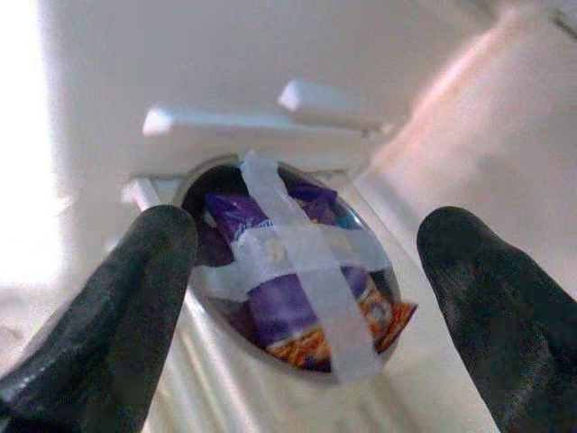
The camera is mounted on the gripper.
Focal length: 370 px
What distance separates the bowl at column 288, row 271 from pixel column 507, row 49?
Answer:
28.0 centimetres
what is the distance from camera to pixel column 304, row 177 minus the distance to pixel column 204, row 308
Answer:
10.1 centimetres
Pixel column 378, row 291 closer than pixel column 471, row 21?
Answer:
yes
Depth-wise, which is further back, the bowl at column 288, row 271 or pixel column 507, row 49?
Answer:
pixel column 507, row 49
